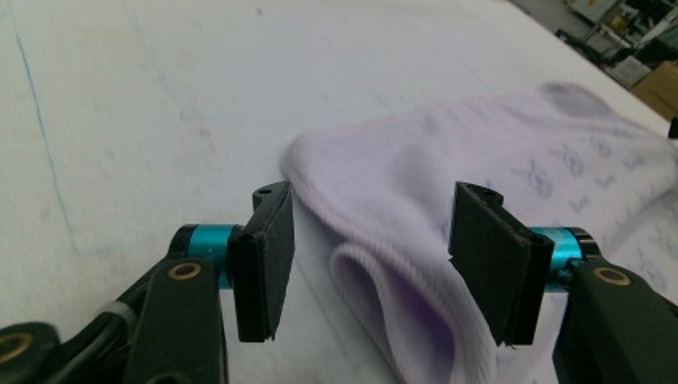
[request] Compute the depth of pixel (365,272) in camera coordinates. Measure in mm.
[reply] Its depth is about 141 mm.
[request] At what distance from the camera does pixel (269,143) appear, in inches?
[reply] Around 7 in.
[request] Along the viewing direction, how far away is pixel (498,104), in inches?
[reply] 12 in, roughly.
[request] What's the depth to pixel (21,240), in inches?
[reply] Estimated at 4 in.
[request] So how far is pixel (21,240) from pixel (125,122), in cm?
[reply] 7 cm
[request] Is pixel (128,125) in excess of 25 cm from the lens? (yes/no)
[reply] no
